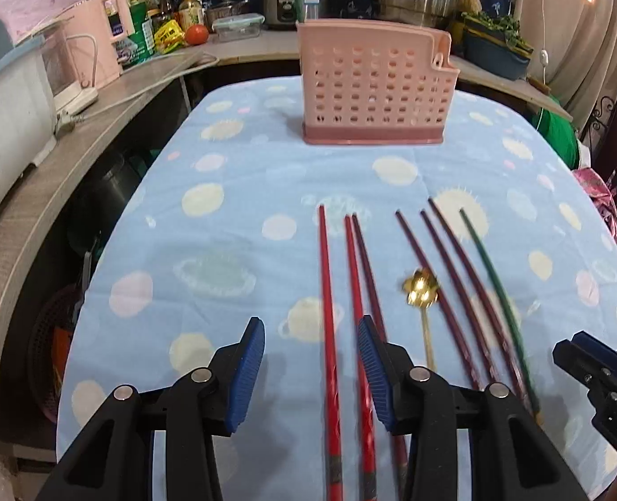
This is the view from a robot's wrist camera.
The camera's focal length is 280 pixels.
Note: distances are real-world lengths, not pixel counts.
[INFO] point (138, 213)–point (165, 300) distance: 11.8cm
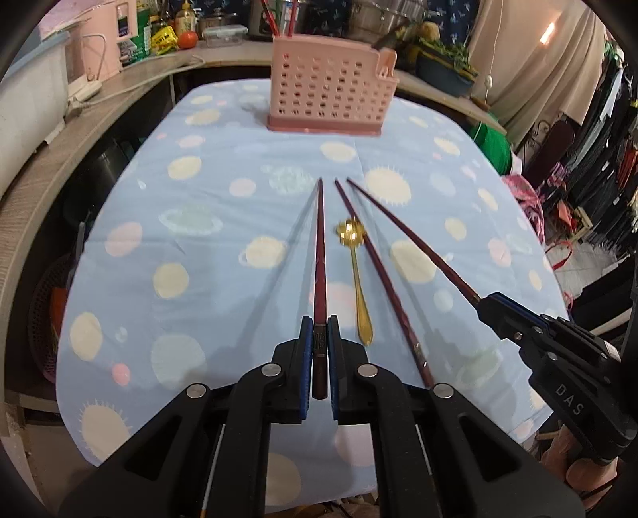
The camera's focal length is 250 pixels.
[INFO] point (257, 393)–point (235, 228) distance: 18.2cm
